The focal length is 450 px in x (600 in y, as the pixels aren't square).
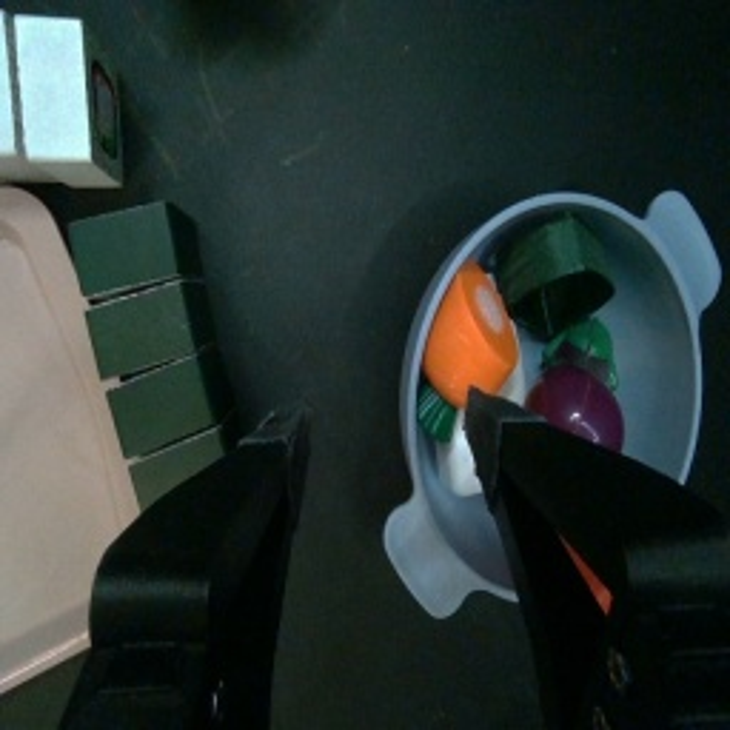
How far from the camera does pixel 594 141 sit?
0.228 metres

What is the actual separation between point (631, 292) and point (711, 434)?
0.100 meters

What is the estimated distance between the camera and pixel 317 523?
0.724 ft

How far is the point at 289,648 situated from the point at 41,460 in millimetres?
133

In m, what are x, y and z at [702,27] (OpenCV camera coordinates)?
(0.176, -0.132, 0.233)

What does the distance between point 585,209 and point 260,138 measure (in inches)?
5.65

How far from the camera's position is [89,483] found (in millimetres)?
203

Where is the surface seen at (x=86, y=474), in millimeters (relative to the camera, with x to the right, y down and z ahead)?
(-128, 38, 203)

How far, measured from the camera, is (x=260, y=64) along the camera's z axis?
0.678ft

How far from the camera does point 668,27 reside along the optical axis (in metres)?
0.230

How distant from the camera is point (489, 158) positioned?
8.73 inches

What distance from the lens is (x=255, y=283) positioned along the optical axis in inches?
8.32

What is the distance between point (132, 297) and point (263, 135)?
0.084 m

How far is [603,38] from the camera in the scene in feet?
0.742

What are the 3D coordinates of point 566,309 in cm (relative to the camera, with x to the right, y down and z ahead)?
(9.1, -1.8, 20.4)

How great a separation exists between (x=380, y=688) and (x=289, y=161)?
0.202m

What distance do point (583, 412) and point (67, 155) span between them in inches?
7.85

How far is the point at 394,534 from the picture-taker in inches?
6.95
